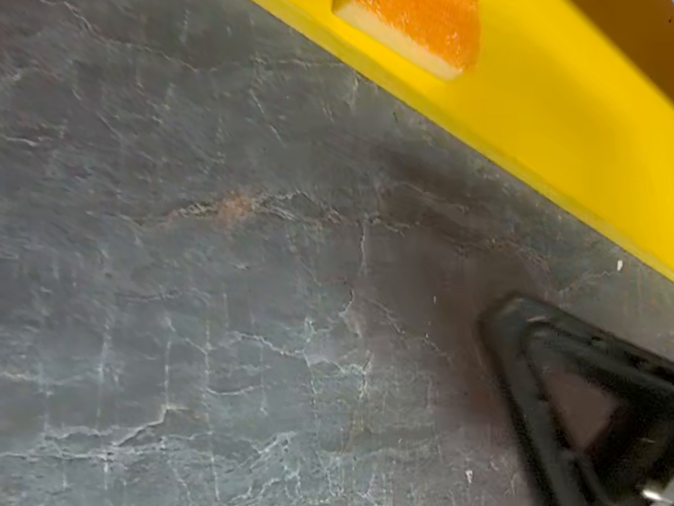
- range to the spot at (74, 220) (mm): 230
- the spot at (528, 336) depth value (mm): 211
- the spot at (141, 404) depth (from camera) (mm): 236
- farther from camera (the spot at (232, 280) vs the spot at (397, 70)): spot at (397, 70)
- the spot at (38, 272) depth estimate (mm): 223
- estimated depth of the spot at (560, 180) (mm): 373
